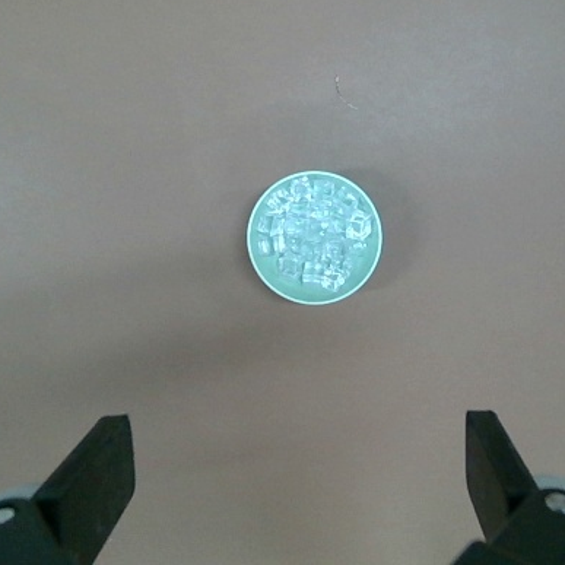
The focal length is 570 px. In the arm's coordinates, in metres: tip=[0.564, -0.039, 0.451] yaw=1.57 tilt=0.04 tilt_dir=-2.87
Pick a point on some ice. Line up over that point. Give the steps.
Ice: pixel (318, 232)
Spot straight below the gripper: (327, 242)
Error right in the picture: about -0.009 m
Error up in the picture: about 0.010 m
Picture right, in the arm's axes = (cos(yaw), sin(yaw)) = (cos(1.57), sin(1.57)) = (0.001, 1.000)
Picture up, in the arm's axes = (-sin(yaw), cos(yaw)) = (-1.000, 0.001)
Move = error right * picture right + error up * picture up = -0.009 * (0.001, 1.000) + 0.010 * (-1.000, 0.001) = (-0.010, -0.009) m
Goal = tip + move = (0.564, -0.039) + (-0.010, -0.009) = (0.554, -0.048) m
Length of the move = sqrt((-0.010)^2 + (-0.009)^2) = 0.013 m
Already lined up (within 0.02 m)? 0.013 < 0.02, so yes
